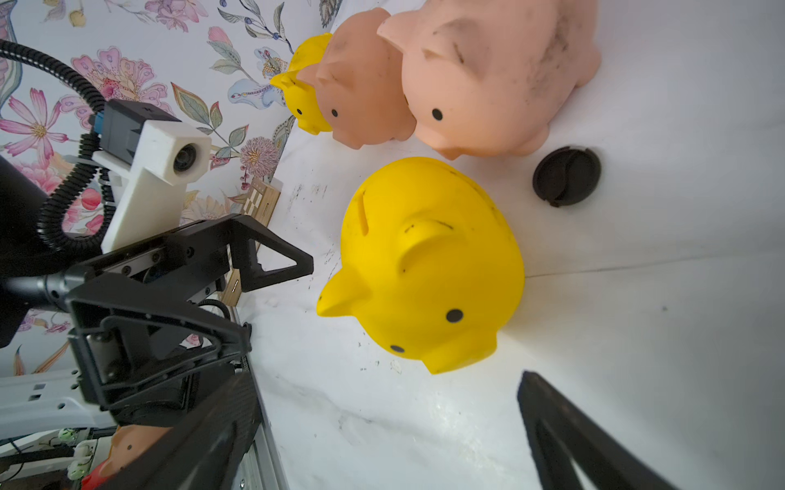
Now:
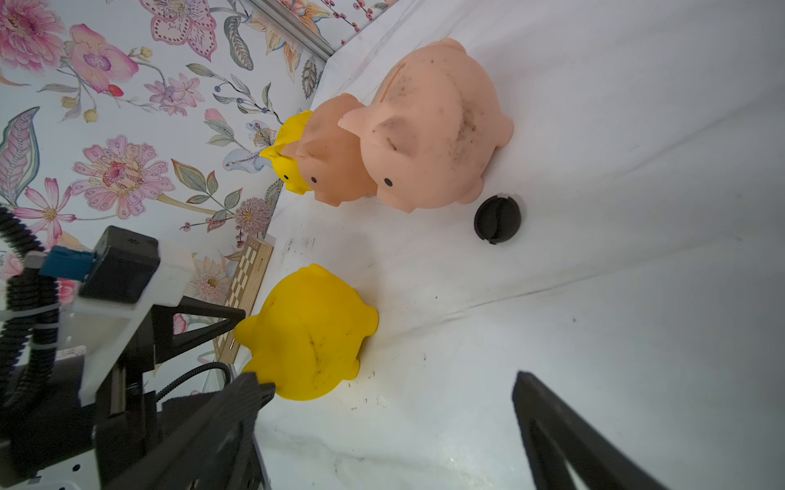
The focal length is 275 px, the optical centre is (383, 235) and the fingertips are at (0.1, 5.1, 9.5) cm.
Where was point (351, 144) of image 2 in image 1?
[383, 70]
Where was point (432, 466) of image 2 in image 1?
[452, 443]
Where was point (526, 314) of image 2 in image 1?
[595, 294]
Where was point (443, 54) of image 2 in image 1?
out of view
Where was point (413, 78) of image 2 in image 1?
out of view
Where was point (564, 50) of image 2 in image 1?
out of view
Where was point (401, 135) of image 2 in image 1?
[471, 44]
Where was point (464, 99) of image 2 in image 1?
[561, 1]
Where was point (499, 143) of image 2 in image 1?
[580, 80]
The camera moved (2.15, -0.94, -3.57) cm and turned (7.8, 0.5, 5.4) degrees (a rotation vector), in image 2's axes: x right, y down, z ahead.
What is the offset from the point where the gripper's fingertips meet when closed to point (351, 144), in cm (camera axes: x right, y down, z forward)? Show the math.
Same point in image 1: (383, 70)
Lens distortion: small, but non-square pixels can throw off triangulation
Depth ≈ 28.8 cm
Right of the camera ≈ -3.4 cm
Down from the camera ≈ -8.9 cm
From the fingertips = (right, down, depth) − fingertips = (-3.4, -8.9, 28.8) − (0.1, 5.1, 9.5) = (-3.5, -14.0, 19.3) cm
Between the fingers? no
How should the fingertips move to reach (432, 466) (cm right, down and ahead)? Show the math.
Same point in image 1: (452, 443)
Lens distortion: small
Corrected for the turn = (452, 443) rotated by (-7.8, -0.5, -5.4) degrees = (481, 500)
Parallax in x = 481 − 432 = 49 px
Pixels from centre = 481 − 383 = 98 px
Depth = (focal length × move right − pixels from centre × move ahead) ÷ parallax = (275 × 2.15 − 98 × (-3.57)) ÷ 49 = (591.25 − (-349.86)) ÷ 49 = 941.11 ÷ 49 = 19.2 cm
Right of the camera ≈ 3.5 cm
Down from the camera ≈ 15.2 cm
From the fingertips = (right, down, depth) − fingertips = (3.5, 15.2, 19.2) − (0.1, 5.1, 9.5) = (3.4, 10.1, 9.7) cm
Between the fingers? no
